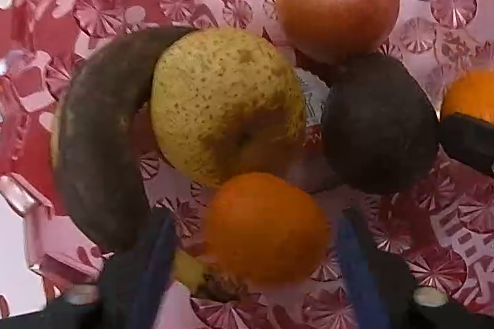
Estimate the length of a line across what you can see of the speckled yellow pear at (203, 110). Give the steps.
True span ≈ 6.2 cm
Edge pixels: (150, 122), (301, 89)
Span in pixels = √((301 − 150)² + (122 − 89)²) = 155 px
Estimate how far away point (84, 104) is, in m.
0.146
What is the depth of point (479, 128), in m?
0.133
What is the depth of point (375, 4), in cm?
19.0
